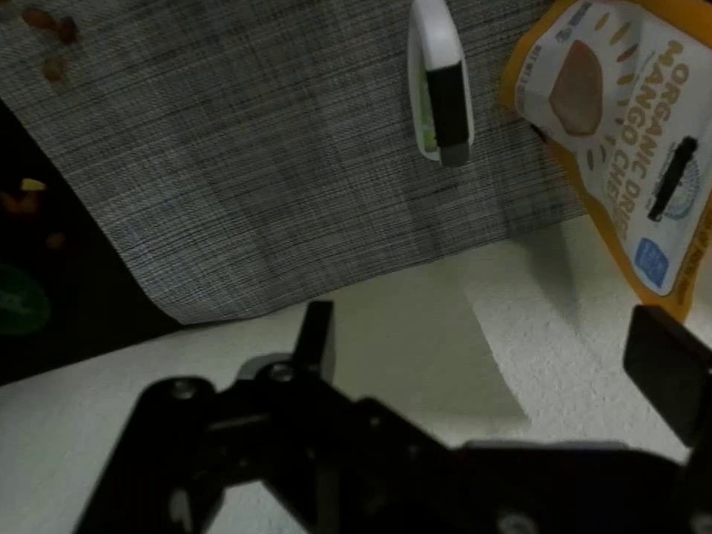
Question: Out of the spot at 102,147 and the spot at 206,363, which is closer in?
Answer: The spot at 102,147.

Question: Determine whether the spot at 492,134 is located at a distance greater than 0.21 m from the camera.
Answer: Yes.

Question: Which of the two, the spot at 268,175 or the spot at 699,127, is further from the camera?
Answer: The spot at 268,175.

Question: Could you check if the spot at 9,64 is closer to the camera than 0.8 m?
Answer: Yes.

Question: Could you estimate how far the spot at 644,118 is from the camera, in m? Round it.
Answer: 0.25 m.

